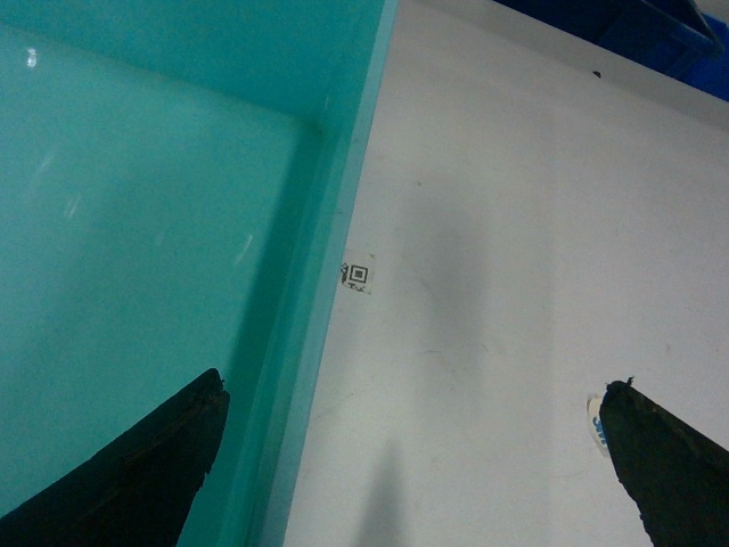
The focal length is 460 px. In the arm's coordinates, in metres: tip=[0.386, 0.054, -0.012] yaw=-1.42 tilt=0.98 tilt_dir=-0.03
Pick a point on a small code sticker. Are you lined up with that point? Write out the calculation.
Small code sticker: at (357, 276)
Where the gripper would land, going straight down: (341, 432)
Gap right in the picture ≈ 0.004 m
Gap up in the picture ≈ 0.067 m
Picture right, in the arm's axes = (cos(yaw), sin(yaw)) = (cos(-1.42), sin(-1.42)) = (0.150, -0.989)
Picture up, in the arm's axes = (-sin(yaw), cos(yaw)) = (0.989, 0.150)
Move = gap right × picture right + gap up × picture up = 0.004 × (0.150, -0.989) + 0.067 × (0.989, 0.150) = (0.067, 0.006) m
Target = tip + move = (0.386, 0.054) + (0.067, 0.006) = (0.453, 0.060) m
Length of the move = √(0.067² + 0.006²) = 0.067 m
Lined up (within 0.02 m)? 0.067 ≥ 0.02, so no
